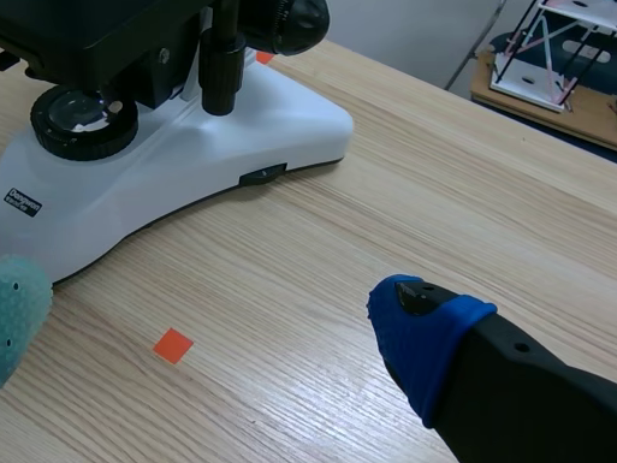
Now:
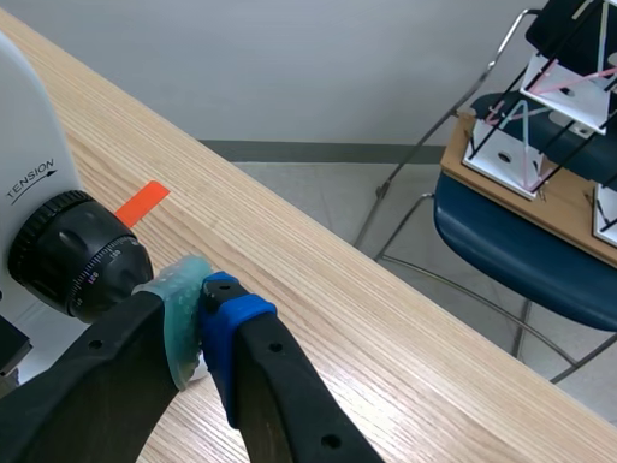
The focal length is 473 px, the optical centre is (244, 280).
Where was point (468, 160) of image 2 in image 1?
[495, 84]
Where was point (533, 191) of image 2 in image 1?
[560, 104]
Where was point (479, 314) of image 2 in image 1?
hidden
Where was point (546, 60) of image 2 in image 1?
out of view
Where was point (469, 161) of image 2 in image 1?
[496, 85]
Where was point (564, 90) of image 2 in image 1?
[577, 3]
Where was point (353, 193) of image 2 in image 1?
hidden
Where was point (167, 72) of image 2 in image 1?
hidden
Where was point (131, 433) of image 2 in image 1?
on the gripper
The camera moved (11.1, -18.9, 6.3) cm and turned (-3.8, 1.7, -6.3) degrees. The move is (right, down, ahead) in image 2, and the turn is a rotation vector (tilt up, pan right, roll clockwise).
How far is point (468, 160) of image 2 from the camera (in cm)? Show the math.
Same point in image 1: (495, 84)
Lens distortion: small
With the camera's turn undone = (495, 84) rotated by (3.8, -1.7, 6.3) degrees = (506, 78)
Parallax in y = 78 - 160 = -82 px
Pixels from centre = 78 - 280 = -202 px
Depth = (focal length * move down - pixels from centre * move ahead) / parallax = (473 * (-18.9) - (-202) * 6.3) / (-82) = (-8939.7 - (-1272.6)) / (-82) = -7667.1 / (-82) = 93.5 cm
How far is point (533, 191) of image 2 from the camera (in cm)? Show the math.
Same point in image 1: (560, 104)
Lens distortion: small
With the camera's turn undone = (560, 104) rotated by (3.8, -1.7, 6.3) degrees = (567, 107)
Parallax in y = 107 - 191 = -84 px
Pixels from centre = 107 - 280 = -173 px
Depth = (focal length * move down - pixels from centre * move ahead) / parallax = (473 * (-18.9) - (-173) * 6.3) / (-84) = (-8939.7 - (-1089.9)) / (-84) = -7849.8 / (-84) = 93.5 cm
